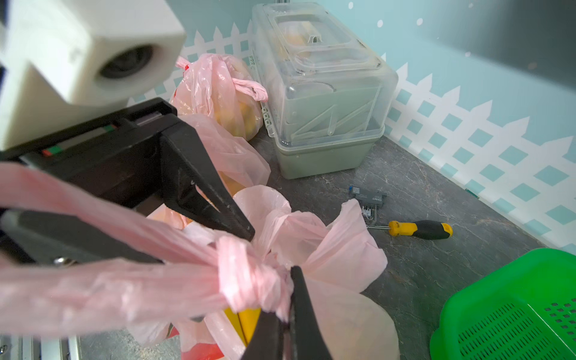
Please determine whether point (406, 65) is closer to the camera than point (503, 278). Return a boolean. false
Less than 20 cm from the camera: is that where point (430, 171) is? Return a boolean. false
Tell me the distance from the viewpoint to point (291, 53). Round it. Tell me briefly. 35 cm, roughly.
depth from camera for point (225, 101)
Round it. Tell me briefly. The depth is 41 cm.
